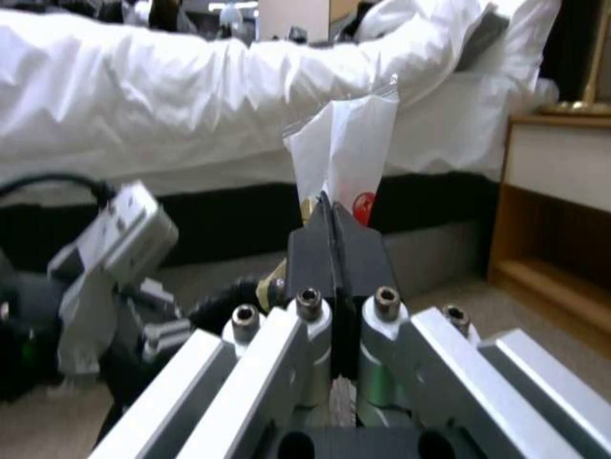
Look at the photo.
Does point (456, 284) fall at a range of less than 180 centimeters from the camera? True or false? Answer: True
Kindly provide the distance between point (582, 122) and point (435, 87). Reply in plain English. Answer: Point (582, 122) and point (435, 87) are 35.7 centimeters apart.
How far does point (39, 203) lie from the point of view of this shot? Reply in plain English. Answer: In camera coordinates, point (39, 203) has a depth of 54.8 centimeters.
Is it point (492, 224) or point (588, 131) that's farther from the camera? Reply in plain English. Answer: Of point (492, 224) and point (588, 131), the one with the larger depth is point (492, 224).
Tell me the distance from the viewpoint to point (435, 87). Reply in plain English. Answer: The distance from the camera to point (435, 87) is 78.2 centimeters.
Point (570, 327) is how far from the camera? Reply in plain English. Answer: The distance between the lens and point (570, 327) is 83.2 centimeters.
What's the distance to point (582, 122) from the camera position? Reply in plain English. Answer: Measured from the camera, point (582, 122) is 74.9 centimeters away.
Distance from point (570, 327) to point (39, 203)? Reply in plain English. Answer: The distance of point (39, 203) from point (570, 327) is about 124.6 centimeters.
